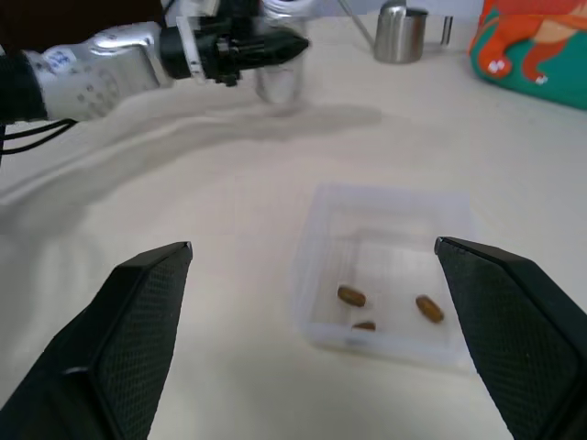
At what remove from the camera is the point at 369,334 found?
0.220m

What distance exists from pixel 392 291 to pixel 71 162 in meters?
0.359

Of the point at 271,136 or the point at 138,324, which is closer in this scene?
the point at 138,324

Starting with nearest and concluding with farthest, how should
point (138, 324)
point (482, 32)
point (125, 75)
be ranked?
point (138, 324)
point (125, 75)
point (482, 32)

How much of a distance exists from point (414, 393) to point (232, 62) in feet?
0.986

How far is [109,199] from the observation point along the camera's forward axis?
344mm

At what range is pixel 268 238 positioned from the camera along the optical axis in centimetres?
28.9

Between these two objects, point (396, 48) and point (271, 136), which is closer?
point (271, 136)

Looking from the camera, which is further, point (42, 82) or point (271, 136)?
point (271, 136)

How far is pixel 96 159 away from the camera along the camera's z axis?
0.396 m

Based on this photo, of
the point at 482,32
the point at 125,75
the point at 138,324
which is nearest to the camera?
the point at 138,324

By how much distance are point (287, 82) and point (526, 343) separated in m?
0.353

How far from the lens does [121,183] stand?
36.1cm

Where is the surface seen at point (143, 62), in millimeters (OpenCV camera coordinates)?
(-132, -140, 329)

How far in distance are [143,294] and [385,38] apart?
0.594m

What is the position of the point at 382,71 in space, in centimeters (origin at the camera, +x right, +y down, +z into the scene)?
(14.2, -22.0, 54.9)

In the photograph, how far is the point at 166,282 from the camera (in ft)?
0.276

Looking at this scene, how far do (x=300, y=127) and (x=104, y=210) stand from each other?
8.98 inches

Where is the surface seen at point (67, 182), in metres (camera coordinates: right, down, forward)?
(-0.225, -0.035, 0.368)

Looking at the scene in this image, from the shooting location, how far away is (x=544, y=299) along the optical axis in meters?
0.065

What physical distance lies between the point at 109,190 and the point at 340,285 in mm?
246

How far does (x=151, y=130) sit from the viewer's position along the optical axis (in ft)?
1.442

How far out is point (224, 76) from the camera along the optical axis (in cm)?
34.5
